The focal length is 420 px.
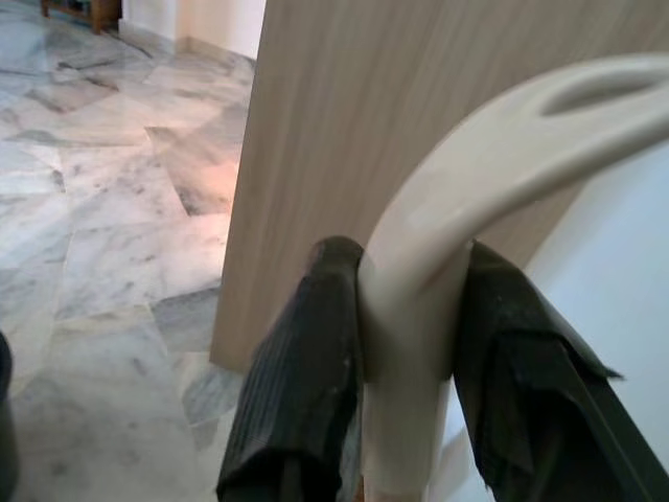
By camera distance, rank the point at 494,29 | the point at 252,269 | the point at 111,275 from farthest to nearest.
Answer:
the point at 111,275
the point at 252,269
the point at 494,29

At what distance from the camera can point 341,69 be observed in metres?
0.53

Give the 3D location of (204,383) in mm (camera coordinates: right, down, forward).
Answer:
(-284, 298, 920)

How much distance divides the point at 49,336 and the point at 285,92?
30.00 inches

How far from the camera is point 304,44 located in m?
0.52

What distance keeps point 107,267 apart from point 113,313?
6.27 inches

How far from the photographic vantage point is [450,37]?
1.581 ft

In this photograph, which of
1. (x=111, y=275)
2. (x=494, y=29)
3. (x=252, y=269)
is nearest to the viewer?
(x=494, y=29)

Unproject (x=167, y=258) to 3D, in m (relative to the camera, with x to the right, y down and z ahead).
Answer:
(-0.461, 0.035, 1.169)

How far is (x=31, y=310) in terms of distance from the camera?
941mm

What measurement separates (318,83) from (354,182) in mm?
144

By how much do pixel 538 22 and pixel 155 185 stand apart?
1.26m

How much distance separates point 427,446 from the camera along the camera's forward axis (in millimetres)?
94

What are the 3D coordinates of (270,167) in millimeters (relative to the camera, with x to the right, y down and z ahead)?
(-96, -116, 631)

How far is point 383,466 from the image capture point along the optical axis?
0.09 m

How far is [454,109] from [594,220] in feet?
0.77

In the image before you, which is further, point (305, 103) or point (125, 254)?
point (125, 254)

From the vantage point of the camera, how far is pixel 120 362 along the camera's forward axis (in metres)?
0.91

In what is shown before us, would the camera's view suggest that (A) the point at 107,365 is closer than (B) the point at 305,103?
No

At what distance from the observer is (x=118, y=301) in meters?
1.02

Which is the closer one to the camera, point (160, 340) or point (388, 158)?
point (388, 158)

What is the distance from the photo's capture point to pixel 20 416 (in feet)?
2.71

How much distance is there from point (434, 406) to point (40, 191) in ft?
4.80
